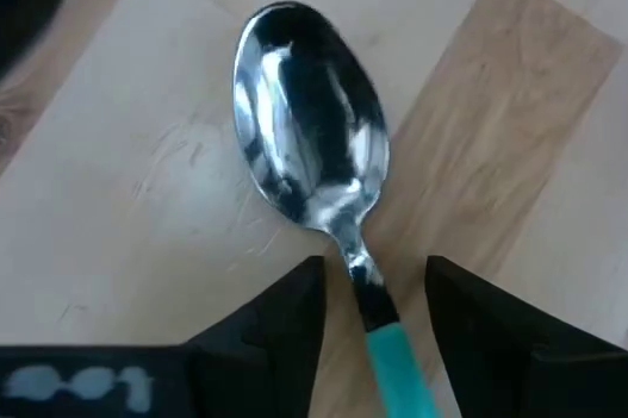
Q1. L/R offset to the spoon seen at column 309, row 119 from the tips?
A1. left by 0.017 m

